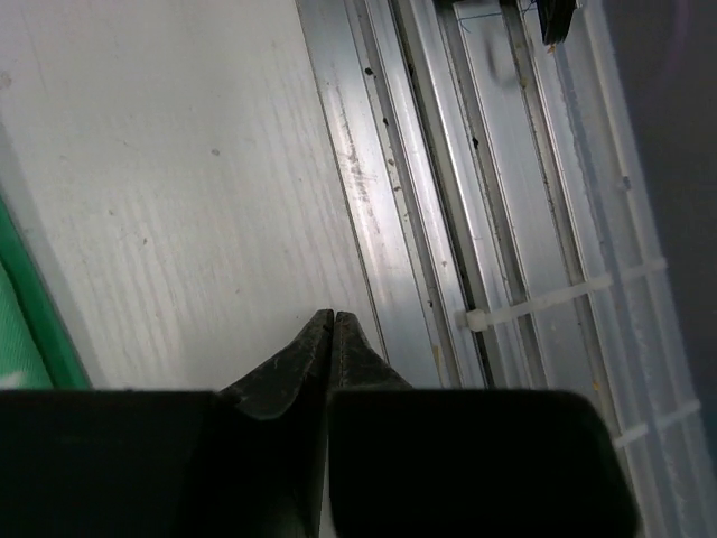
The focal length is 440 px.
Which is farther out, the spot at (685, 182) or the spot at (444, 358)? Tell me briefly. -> Looks like the spot at (685, 182).
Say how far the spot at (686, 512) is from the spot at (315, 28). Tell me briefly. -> I'd say 25.5 centimeters.
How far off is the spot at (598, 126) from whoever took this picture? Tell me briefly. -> Maybe 18.7 centimeters.
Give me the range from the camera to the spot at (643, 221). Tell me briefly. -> Approximately 19.1 centimeters.
